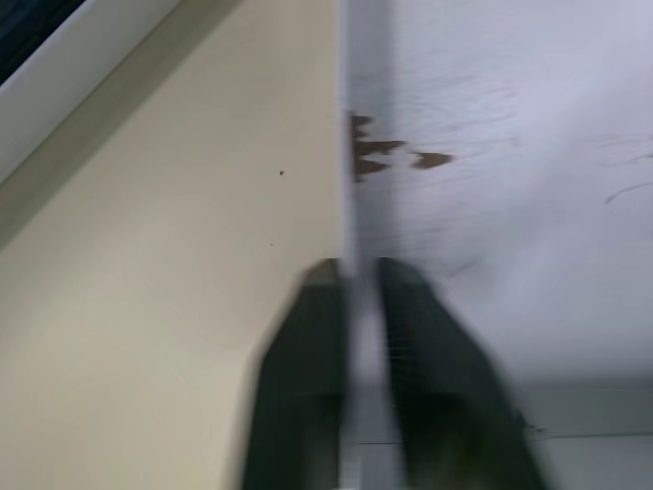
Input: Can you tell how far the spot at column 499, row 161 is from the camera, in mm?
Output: About 104 mm
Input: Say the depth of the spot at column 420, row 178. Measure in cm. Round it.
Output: About 10 cm
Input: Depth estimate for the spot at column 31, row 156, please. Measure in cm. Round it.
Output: About 12 cm
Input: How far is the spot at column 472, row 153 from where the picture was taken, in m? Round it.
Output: About 0.10 m
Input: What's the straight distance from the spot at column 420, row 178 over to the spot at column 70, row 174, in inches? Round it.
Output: About 4 in
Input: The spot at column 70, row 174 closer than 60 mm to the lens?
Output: No
